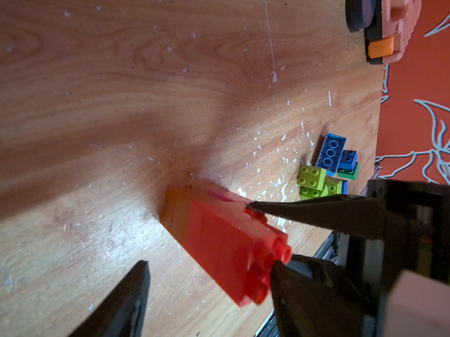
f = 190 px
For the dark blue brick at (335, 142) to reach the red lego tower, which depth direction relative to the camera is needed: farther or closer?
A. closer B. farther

A. closer

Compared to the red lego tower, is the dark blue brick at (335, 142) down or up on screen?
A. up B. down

A. up

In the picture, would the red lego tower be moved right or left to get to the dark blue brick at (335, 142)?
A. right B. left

A. right

